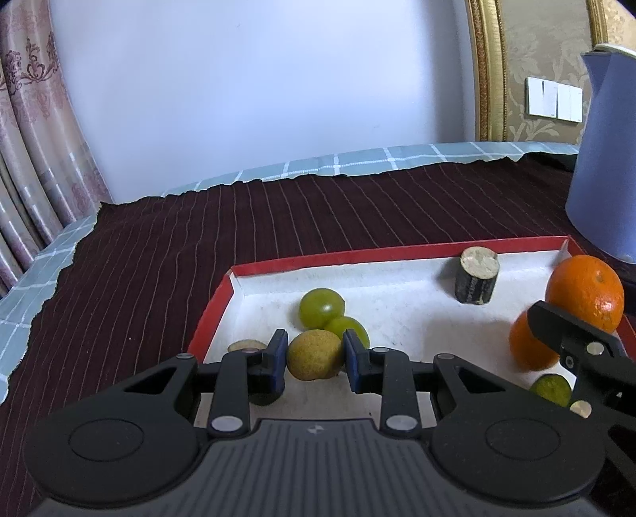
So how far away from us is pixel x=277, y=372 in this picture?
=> about 105 mm
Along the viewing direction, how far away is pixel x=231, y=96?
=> about 676 mm
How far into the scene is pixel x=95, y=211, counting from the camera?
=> about 910 mm
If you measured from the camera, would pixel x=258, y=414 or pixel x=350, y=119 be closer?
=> pixel x=258, y=414
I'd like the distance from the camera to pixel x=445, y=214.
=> about 314 mm
